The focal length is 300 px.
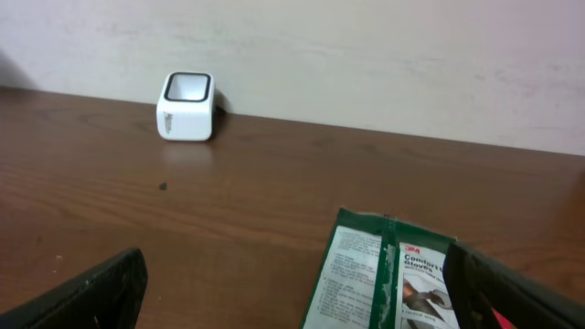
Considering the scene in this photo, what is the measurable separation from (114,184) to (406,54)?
510mm

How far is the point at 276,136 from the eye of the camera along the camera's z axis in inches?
21.79

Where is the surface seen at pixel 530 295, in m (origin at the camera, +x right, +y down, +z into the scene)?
(0.052, 0.029, 0.064)

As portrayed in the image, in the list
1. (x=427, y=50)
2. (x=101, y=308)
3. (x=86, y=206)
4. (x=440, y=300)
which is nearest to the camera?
(x=101, y=308)

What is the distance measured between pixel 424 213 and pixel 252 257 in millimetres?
235

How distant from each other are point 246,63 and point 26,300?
0.46m

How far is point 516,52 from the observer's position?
0.50 meters

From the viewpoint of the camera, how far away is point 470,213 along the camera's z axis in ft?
1.31

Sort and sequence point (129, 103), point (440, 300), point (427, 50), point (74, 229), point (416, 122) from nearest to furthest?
point (440, 300) < point (74, 229) < point (427, 50) < point (416, 122) < point (129, 103)

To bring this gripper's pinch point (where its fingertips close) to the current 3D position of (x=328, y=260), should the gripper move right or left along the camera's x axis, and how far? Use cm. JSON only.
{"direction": "right", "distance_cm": 3.9}

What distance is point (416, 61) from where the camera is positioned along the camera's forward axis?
0.53m

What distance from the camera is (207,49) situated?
0.56 meters

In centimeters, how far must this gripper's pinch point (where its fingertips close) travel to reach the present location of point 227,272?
21.6

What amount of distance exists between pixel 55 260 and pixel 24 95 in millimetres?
536

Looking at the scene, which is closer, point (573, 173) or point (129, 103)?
point (573, 173)

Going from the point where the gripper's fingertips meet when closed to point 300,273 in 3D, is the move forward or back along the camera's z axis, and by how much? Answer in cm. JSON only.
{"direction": "forward", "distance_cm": 19.9}

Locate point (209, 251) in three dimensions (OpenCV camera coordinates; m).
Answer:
(-0.084, 0.093, 0.309)

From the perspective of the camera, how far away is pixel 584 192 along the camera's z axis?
46.9 cm

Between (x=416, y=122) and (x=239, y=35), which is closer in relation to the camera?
(x=239, y=35)

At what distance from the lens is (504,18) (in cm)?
48.0

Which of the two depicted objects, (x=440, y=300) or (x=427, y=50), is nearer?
(x=440, y=300)

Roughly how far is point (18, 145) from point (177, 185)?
27.9cm

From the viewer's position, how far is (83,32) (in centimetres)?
56.9

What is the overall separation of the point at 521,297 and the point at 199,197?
0.36 meters

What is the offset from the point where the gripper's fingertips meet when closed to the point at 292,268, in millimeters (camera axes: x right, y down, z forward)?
(3, 71, 204)

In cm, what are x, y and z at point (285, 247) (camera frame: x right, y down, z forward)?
(-0.5, 9.1, 32.3)

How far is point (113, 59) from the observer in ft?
1.94
